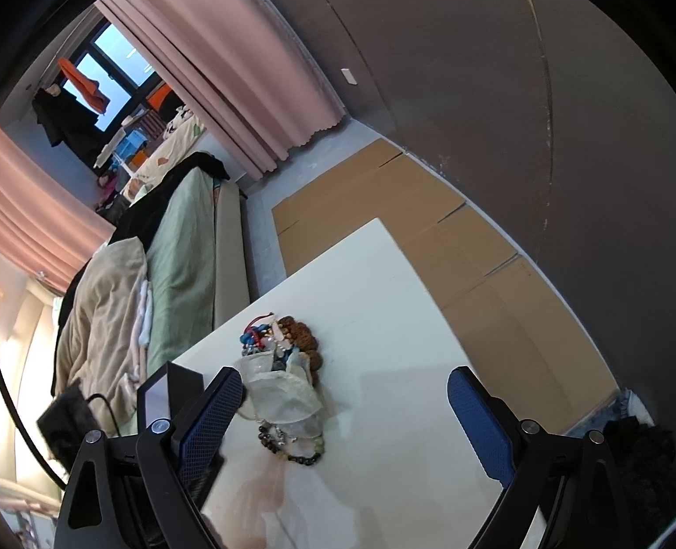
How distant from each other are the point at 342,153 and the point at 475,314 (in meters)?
1.076

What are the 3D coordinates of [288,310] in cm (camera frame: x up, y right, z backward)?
(-4.0, -5.5, -29.8)

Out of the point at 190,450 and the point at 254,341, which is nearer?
the point at 190,450

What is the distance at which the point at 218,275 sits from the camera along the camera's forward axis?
0.799 meters

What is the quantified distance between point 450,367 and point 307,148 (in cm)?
165.6

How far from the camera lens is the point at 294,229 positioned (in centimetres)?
116.5

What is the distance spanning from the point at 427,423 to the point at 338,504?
103 mm

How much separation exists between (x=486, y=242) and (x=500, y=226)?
0.233ft

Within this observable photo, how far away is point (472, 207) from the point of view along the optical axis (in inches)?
30.28

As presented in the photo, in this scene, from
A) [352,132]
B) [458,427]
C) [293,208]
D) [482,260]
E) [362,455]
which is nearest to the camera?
[458,427]

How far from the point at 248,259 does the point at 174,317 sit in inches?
28.00

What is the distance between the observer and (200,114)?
1.126 meters

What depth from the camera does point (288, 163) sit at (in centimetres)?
158.1

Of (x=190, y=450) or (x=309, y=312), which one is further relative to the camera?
(x=309, y=312)

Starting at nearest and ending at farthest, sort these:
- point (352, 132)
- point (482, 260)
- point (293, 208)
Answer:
point (482, 260)
point (293, 208)
point (352, 132)

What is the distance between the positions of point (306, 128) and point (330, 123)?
0.145m

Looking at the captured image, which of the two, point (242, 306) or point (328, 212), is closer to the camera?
point (242, 306)

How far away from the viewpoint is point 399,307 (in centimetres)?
23.0

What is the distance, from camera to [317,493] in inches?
6.88

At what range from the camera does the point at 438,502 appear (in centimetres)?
13.0

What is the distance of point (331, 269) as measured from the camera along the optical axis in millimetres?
295

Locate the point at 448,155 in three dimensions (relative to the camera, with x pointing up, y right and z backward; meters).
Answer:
(0.379, 0.340, -0.740)

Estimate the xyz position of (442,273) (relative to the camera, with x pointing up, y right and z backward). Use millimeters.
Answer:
(7, 290, -713)
